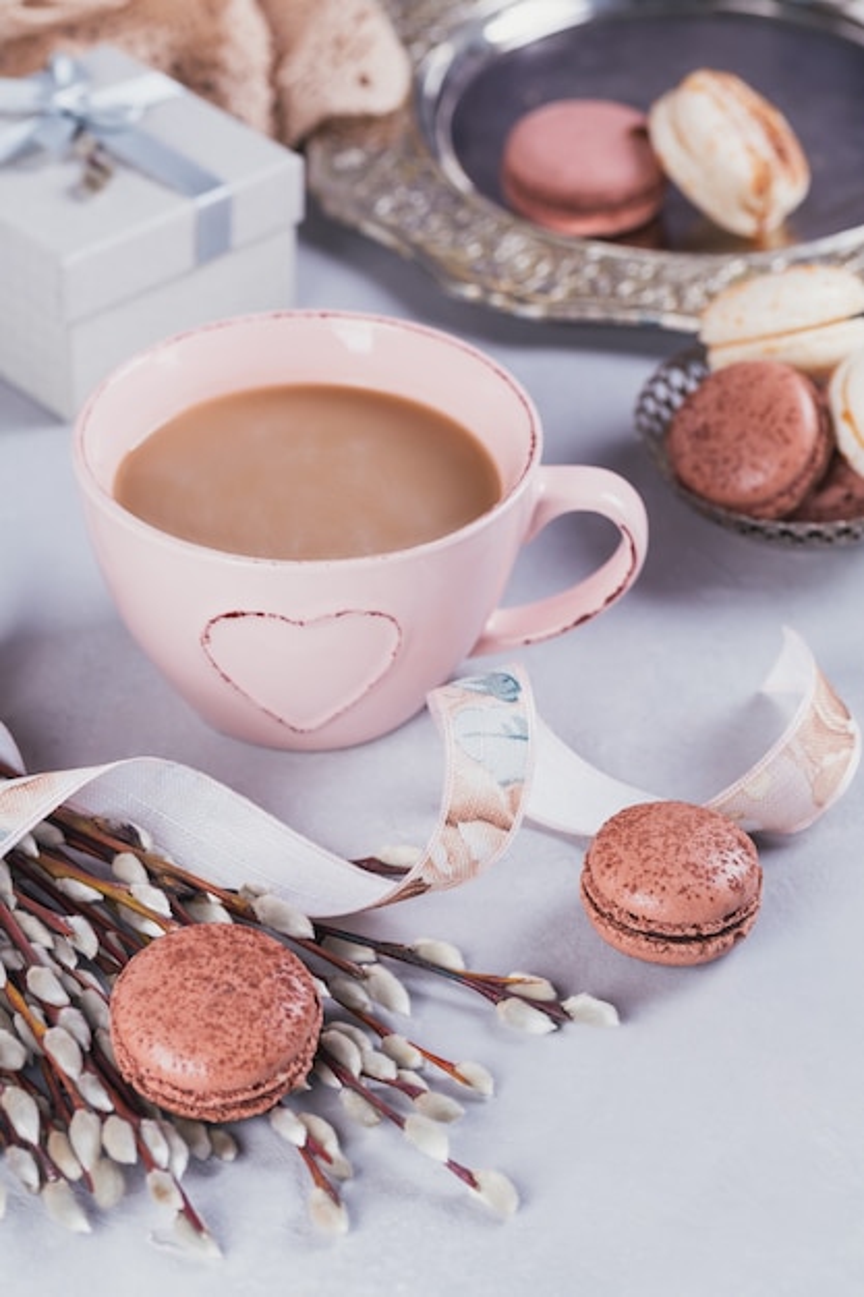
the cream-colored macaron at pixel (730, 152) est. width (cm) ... 5.0
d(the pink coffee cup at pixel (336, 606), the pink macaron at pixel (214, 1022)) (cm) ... 10.2
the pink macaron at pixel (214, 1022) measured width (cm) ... 4.3
